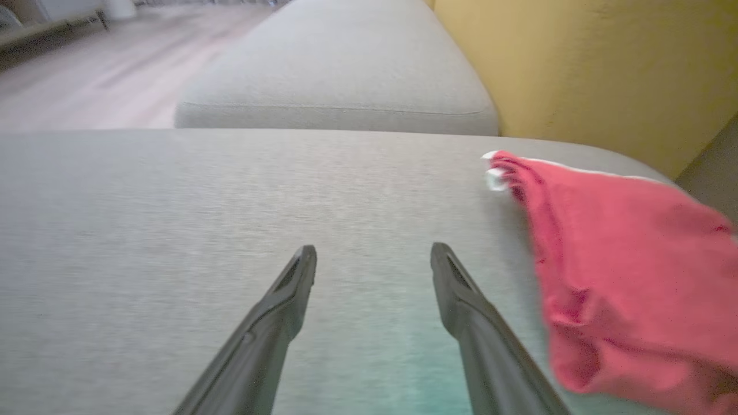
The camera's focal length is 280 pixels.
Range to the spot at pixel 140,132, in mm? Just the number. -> 288
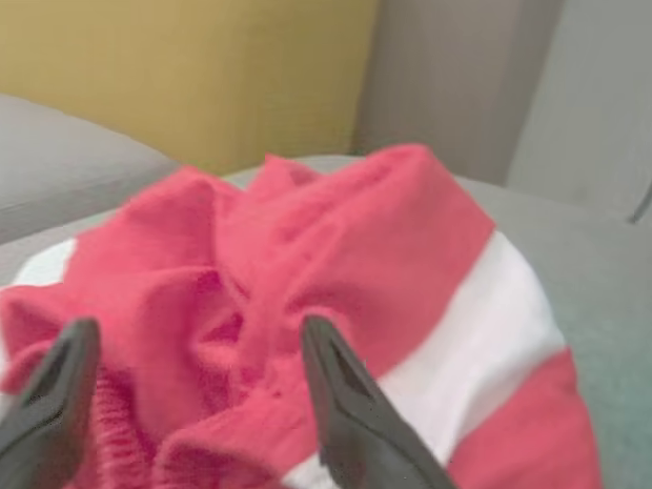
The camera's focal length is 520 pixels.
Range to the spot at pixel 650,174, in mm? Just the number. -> 903
